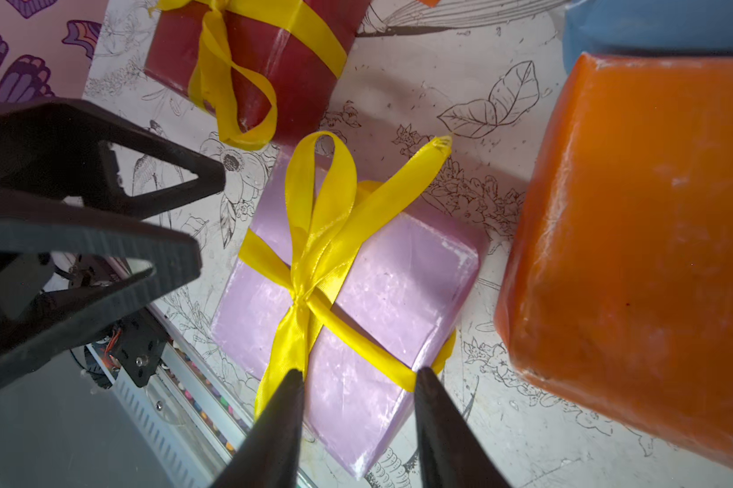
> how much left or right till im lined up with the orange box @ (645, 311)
Right by 10.5 centimeters
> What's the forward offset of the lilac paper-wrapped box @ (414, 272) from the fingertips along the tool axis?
5.7 centimeters
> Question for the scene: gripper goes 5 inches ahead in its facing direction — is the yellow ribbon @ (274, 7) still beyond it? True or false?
True
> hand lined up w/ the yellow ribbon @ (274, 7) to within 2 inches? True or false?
False
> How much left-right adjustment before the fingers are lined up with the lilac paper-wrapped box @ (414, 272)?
Right by 2.6 centimeters
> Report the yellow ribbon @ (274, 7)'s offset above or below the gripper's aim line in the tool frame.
Up by 11.4 centimeters
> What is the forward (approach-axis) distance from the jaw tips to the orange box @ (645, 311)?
2.2 centimeters
